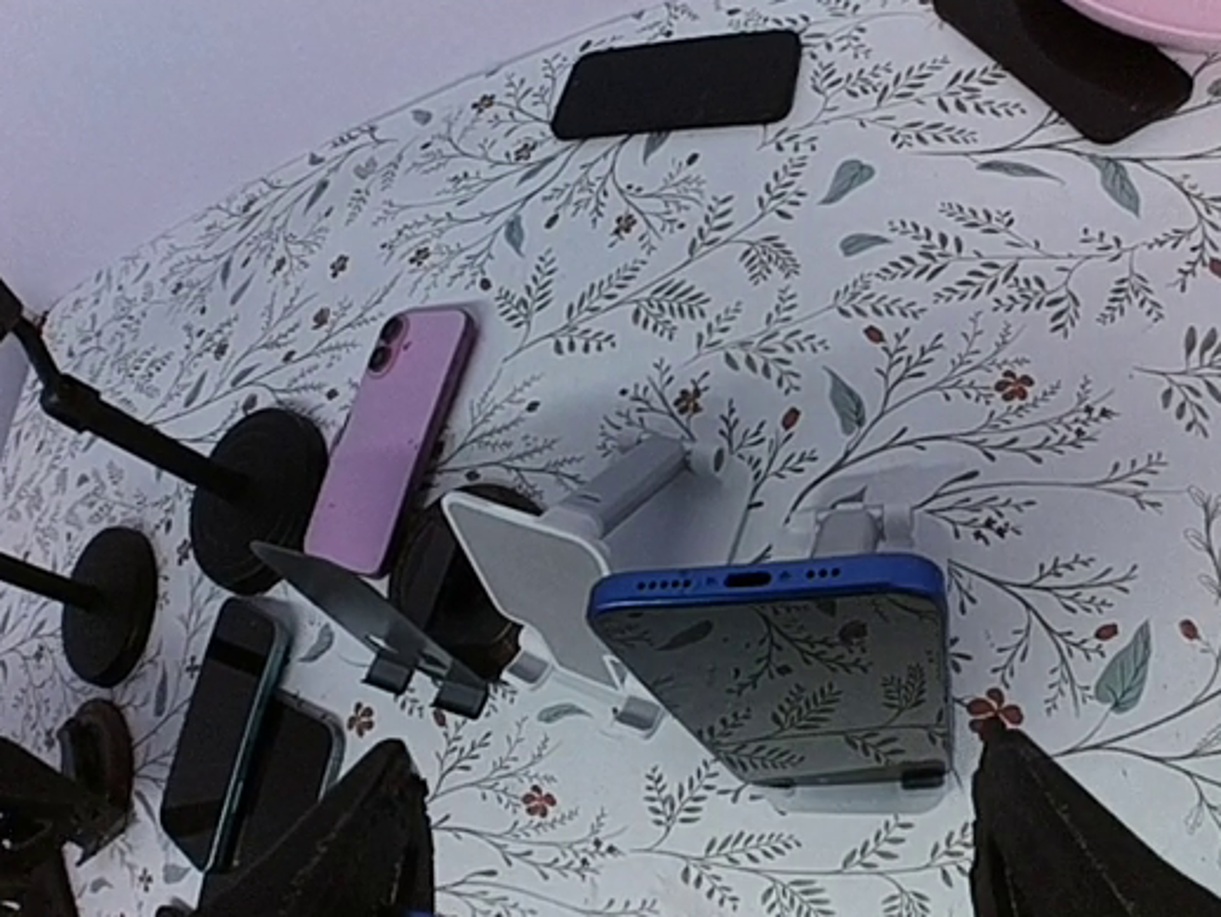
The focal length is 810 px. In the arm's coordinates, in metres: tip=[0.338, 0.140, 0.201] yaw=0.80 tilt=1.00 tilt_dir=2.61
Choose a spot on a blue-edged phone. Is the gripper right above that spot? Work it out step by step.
Blue-edged phone: at (802, 668)
Going straight down, the gripper lands at: (882, 778)
Error right in the picture ≈ -0.002 m
Error up in the picture ≈ 0.025 m
Picture right, in the arm's axes = (cos(yaw), sin(yaw)) = (cos(0.80), sin(0.80)) = (0.697, 0.717)
Picture up, in the arm's axes = (-sin(yaw), cos(yaw)) = (-0.717, 0.697)
Move = error right * picture right + error up * picture up = -0.002 * (0.697, 0.717) + 0.025 * (-0.717, 0.697) = (-0.019, 0.016) m
Goal = tip + move = (0.338, 0.140) + (-0.019, 0.016) = (0.319, 0.156) m
Length of the move = sqrt((-0.019)^2 + 0.016^2) = 0.025 m
Lined up (within 0.02 m)? 0.025 >= 0.02, so no
